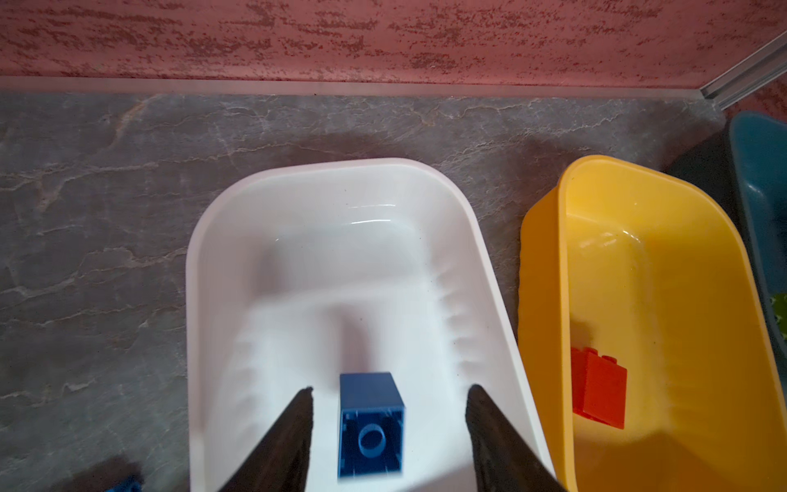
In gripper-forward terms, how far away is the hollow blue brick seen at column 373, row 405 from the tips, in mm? 26
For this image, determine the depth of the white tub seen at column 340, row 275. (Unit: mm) 212
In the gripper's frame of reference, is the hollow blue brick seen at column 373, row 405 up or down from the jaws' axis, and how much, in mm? down 38
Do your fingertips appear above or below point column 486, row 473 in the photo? above
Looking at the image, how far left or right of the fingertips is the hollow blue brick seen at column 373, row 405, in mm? left 7
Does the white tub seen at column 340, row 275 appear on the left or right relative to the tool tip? left
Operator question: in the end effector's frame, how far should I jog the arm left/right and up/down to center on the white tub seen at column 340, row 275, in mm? left 36 and down 28
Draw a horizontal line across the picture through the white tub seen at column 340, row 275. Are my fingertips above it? no
